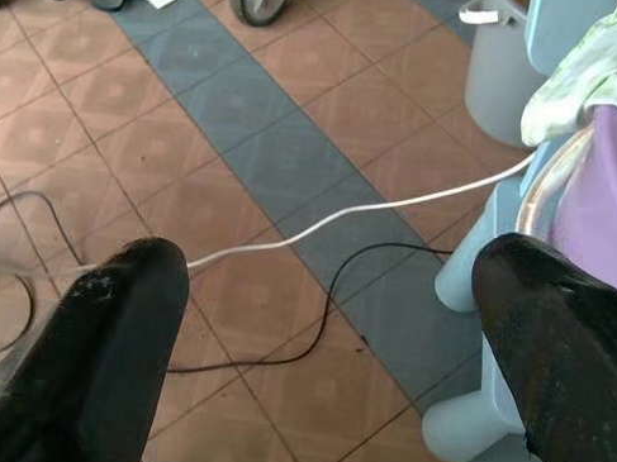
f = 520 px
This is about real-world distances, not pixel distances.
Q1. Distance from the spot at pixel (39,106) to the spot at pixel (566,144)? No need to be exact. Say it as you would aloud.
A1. one hundred nine centimetres

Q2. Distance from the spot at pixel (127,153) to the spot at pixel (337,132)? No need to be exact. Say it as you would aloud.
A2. forty-two centimetres

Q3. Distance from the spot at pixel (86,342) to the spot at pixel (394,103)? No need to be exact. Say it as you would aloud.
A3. one hundred two centimetres

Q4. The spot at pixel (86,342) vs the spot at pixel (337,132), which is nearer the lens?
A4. the spot at pixel (86,342)

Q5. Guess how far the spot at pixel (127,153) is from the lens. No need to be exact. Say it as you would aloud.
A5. one hundred three centimetres

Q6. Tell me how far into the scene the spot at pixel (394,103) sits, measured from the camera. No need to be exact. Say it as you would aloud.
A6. one hundred three centimetres

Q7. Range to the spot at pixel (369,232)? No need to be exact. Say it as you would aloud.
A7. ninety-two centimetres

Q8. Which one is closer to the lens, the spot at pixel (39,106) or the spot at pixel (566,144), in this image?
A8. the spot at pixel (566,144)

